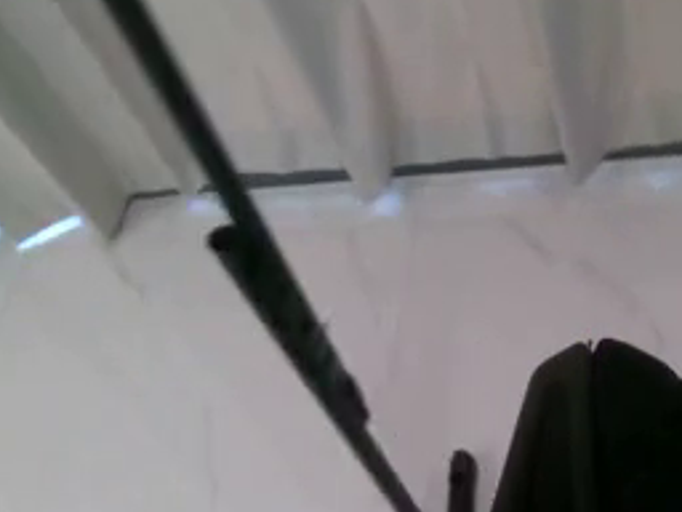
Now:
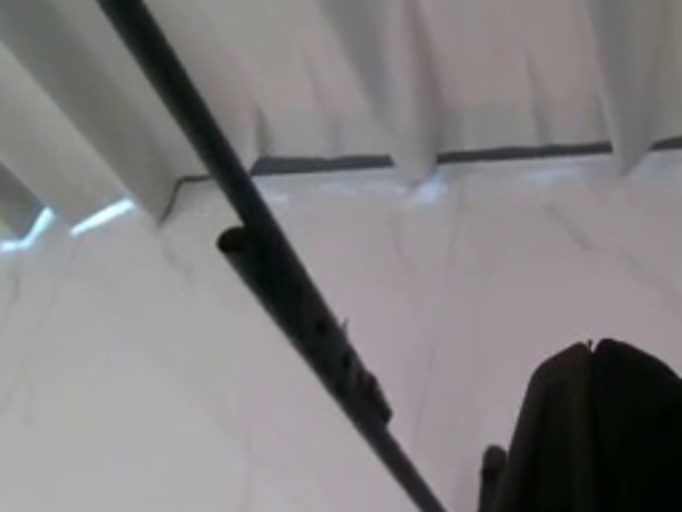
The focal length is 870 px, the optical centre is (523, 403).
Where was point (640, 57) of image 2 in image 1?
[591, 69]
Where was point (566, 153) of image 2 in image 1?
[519, 164]
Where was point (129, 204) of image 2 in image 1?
[77, 220]
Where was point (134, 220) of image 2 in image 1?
[83, 237]
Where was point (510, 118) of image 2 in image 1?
[463, 130]
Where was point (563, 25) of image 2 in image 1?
[516, 38]
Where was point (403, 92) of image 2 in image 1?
[359, 105]
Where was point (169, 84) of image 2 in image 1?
[165, 82]
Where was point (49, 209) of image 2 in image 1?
out of view
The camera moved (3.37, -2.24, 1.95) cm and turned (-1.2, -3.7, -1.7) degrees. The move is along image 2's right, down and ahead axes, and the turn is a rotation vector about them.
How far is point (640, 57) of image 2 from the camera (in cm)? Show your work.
In image 1: (591, 69)
Lens distortion: small
With the camera's turn undone = (591, 69) rotated by (1.2, 3.7, 1.7) degrees = (659, 48)
Disparity in x = 659 - 640 = 19 px
Pixels from centre = 659 - 523 = 136 px
Depth = (focal length · move right - pixels from centre · move ahead) / disparity = (870 · 3.37 - 136 · 1.95) / 19 = (2931.9 - 265.2) / 19 = 2666.7 / 19 = 140.4 cm
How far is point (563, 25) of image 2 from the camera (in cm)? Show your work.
In image 1: (516, 38)
Lens distortion: small
With the camera's turn undone = (516, 38) rotated by (1.2, 3.7, 1.7) degrees = (584, 16)
Disparity in x = 584 - 563 = 21 px
Pixels from centre = 584 - 523 = 61 px
Depth = (focal length · move right - pixels from centre · move ahead) / disparity = (870 · 3.37 - 61 · 1.95) / 21 = (2931.9 - 118.95) / 21 = 2812.95 / 21 = 133.9 cm
